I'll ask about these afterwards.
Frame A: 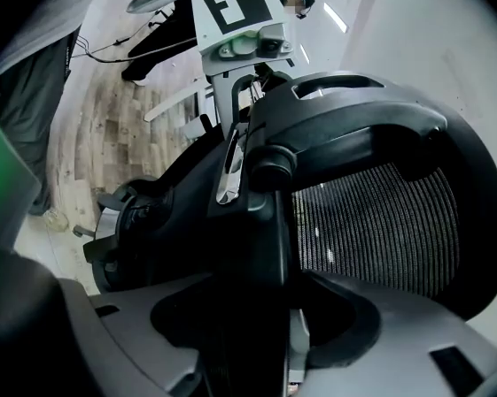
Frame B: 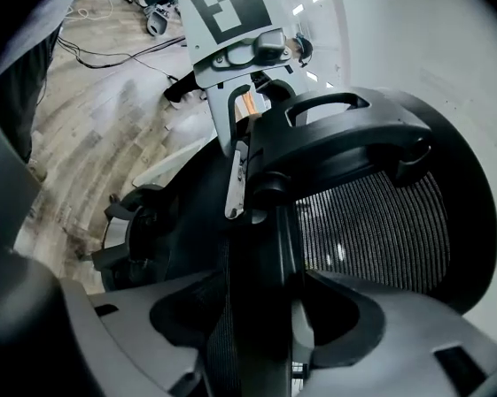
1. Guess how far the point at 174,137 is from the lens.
Measured from the camera, the point at 174,137 is 1.65 m away.
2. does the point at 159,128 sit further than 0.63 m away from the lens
yes
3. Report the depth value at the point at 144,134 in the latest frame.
Along the camera's viewing axis, the point at 144,134 in the latest frame is 1.22 m out.
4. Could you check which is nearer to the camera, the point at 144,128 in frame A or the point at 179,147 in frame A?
Depth-wise, of the point at 144,128 in frame A and the point at 179,147 in frame A, the nearer is the point at 144,128 in frame A.
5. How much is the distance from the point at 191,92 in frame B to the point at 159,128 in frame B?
The 3D distance between the point at 191,92 in frame B and the point at 159,128 in frame B comes to 1.31 m.
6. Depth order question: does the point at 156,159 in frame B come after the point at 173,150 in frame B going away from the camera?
no
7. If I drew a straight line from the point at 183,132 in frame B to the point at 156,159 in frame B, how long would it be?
The Euclidean distance from the point at 183,132 in frame B to the point at 156,159 in frame B measures 0.72 m.
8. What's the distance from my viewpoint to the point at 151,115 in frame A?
The camera's distance to the point at 151,115 in frame A comes out to 1.16 m.
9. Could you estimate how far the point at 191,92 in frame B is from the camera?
From the lens, the point at 191,92 in frame B is about 2.07 m away.
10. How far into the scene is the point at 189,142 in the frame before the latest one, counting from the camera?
The camera is separated from the point at 189,142 in the frame before the latest one by 1.86 m.
